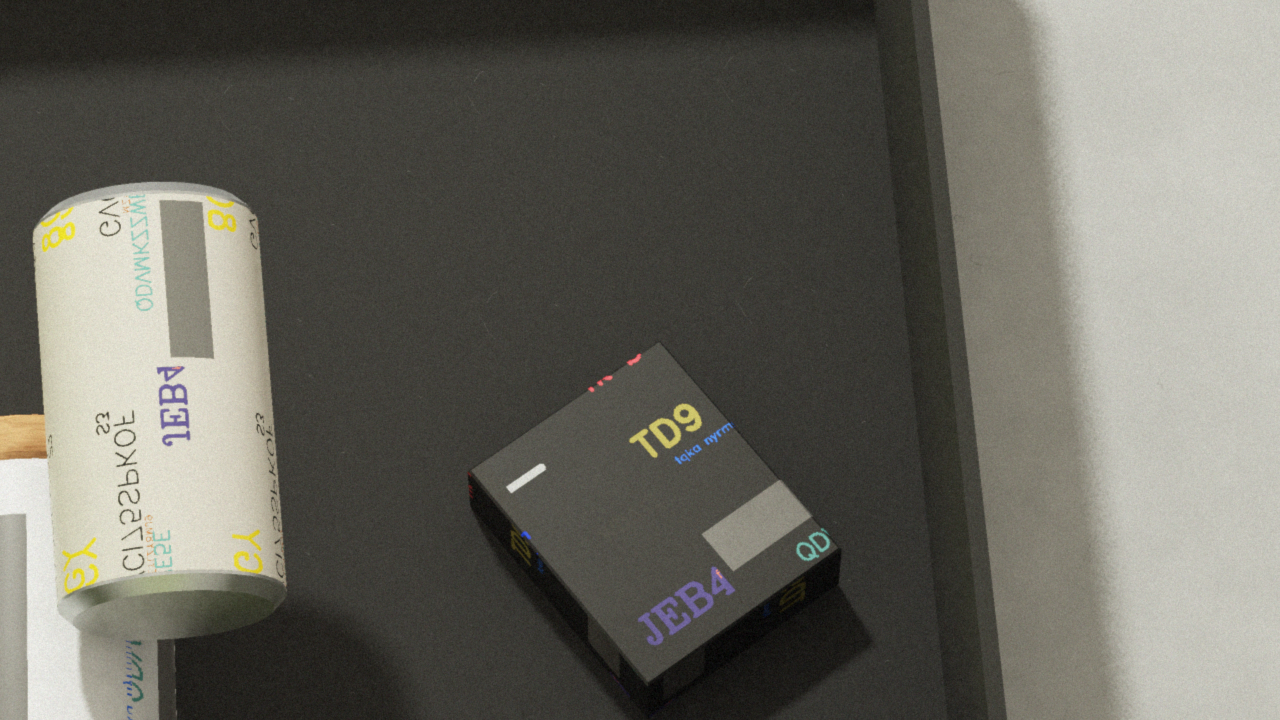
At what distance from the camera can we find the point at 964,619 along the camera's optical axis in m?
1.40

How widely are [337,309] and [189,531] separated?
199 millimetres

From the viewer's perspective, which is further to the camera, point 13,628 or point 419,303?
point 419,303

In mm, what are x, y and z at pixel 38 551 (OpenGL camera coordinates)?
(-177, -56, -1402)

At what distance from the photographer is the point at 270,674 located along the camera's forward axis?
1.48 m

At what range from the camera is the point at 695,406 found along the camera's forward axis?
1490 mm

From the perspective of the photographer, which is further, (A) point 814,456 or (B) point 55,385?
(A) point 814,456

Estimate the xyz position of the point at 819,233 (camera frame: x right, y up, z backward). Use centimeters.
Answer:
(5.8, 4.1, -154.9)

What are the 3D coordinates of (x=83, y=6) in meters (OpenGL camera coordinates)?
(-0.185, 0.118, -1.588)

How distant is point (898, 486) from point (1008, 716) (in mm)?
84

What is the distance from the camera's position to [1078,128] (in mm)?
1570

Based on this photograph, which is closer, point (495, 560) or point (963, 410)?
point (963, 410)

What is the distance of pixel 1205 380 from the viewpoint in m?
1.53

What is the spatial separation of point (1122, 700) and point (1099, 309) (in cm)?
13.7

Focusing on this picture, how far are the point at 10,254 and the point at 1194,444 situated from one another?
38.6 centimetres

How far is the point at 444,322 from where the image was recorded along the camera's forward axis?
60.37 inches

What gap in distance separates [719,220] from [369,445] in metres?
0.14

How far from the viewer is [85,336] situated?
4.492 ft

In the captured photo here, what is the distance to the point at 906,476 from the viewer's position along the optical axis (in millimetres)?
1508

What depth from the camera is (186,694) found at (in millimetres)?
1474

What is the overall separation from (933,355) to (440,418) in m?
0.17
